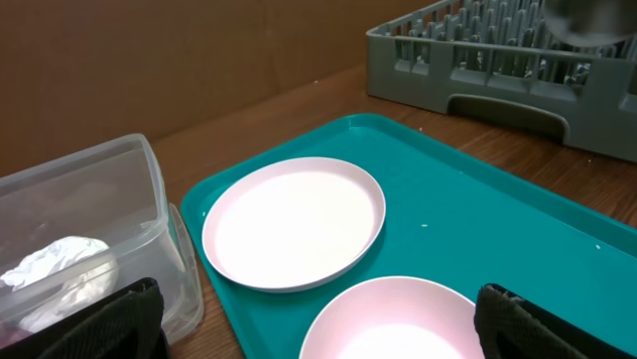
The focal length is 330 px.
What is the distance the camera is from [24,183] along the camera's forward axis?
31.2 cm

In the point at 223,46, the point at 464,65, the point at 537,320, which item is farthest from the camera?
the point at 223,46

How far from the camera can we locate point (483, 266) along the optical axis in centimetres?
27.3

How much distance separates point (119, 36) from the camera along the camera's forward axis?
1.595 ft

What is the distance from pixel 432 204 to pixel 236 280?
209 millimetres

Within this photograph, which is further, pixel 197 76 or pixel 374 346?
pixel 197 76

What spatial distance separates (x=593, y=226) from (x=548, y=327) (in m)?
0.285

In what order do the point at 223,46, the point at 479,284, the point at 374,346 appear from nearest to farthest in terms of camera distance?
1. the point at 374,346
2. the point at 479,284
3. the point at 223,46

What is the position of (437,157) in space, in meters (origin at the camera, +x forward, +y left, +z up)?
(0.401, -0.147, 0.027)

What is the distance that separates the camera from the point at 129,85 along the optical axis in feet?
1.708

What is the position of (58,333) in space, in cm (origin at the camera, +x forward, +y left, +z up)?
(6.2, 5.0, -2.9)

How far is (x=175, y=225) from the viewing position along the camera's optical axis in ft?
1.167

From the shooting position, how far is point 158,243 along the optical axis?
0.710ft

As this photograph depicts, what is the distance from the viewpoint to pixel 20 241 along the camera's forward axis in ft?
1.099

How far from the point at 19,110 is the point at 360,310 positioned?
0.551 meters

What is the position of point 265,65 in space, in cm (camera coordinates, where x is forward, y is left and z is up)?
(62.2, 10.0, 21.7)

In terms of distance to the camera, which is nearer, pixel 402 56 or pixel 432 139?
pixel 432 139

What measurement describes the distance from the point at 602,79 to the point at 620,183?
0.109 meters

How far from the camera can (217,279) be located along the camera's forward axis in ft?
0.949

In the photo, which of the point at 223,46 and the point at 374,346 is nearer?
the point at 374,346

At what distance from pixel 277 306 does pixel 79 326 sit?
221mm

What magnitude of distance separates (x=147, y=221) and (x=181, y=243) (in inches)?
3.05

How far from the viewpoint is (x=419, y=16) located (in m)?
0.623
